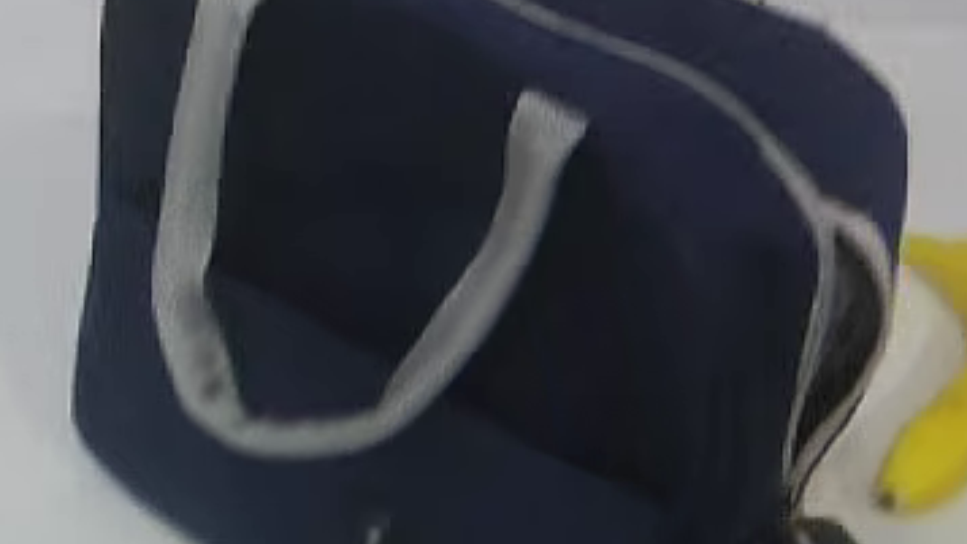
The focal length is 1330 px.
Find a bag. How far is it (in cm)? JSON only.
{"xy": [499, 228], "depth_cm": 31.4}
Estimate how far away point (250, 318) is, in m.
0.37
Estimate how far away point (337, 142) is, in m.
0.34
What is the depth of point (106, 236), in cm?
38.6
